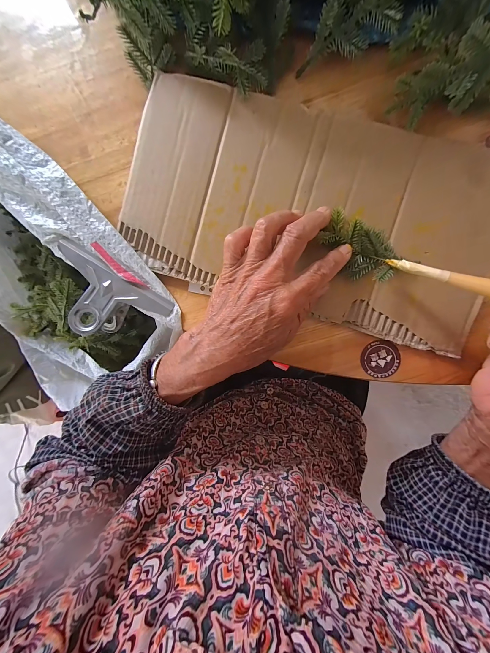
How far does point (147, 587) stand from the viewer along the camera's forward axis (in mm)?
137

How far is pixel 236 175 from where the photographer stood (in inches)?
8.11

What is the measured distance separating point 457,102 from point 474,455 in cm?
28.4

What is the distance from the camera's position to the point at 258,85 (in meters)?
0.20

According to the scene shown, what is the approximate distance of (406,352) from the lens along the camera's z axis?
0.21m

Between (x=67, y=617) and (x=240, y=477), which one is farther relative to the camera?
(x=240, y=477)

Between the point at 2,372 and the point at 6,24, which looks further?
the point at 2,372

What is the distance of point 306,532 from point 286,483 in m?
0.04

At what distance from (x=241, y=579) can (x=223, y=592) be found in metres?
0.01

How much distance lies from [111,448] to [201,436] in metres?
0.09

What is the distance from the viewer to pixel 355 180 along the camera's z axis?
0.20 meters

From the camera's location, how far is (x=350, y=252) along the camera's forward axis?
0.20 meters

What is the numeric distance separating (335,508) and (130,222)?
0.33 metres

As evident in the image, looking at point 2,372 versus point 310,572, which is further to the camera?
point 2,372

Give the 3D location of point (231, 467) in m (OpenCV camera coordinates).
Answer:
(-0.014, 0.143, 0.236)

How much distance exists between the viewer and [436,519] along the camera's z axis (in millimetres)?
227

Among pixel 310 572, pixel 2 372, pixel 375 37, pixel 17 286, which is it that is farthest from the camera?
pixel 2 372

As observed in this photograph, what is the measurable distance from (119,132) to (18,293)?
0.33m

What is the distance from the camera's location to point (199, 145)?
0.21m

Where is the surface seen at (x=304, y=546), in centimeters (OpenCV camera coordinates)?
(4.4, 16.2, 17.1)

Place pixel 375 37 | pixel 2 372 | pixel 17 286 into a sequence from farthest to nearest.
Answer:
1. pixel 2 372
2. pixel 17 286
3. pixel 375 37

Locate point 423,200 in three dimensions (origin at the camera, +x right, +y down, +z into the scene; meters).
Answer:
(0.151, -0.106, 0.196)

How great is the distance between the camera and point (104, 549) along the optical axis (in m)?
0.14
